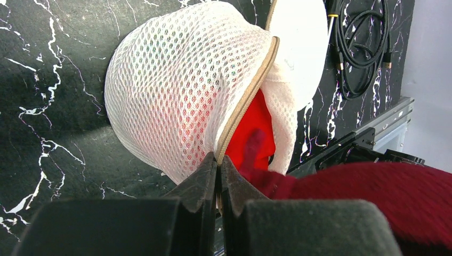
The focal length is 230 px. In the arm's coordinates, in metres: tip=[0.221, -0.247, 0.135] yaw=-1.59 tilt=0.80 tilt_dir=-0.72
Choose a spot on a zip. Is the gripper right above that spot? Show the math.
Zip: pixel (251, 90)
Spot straight below the gripper: (156, 119)
Offset right in the picture ≈ 0.014 m
Offset up in the picture ≈ 0.043 m
Picture right, in the arm's axes = (cos(yaw), sin(yaw)) = (cos(-1.59), sin(-1.59)) = (-0.019, -1.000)
Picture up, in the arm's axes = (-sin(yaw), cos(yaw)) = (1.000, -0.019)
Move = offset right · picture right + offset up · picture up = 0.014 · (-0.019, -1.000) + 0.043 · (1.000, -0.019) = (0.043, -0.015) m
New position = tip + move = (0.221, -0.247) + (0.043, -0.015) = (0.264, -0.262) m
Length of the move = √(0.043² + (-0.015)²) = 0.046 m
Lined up (within 0.02 m)? 0.046 ≥ 0.02, so no
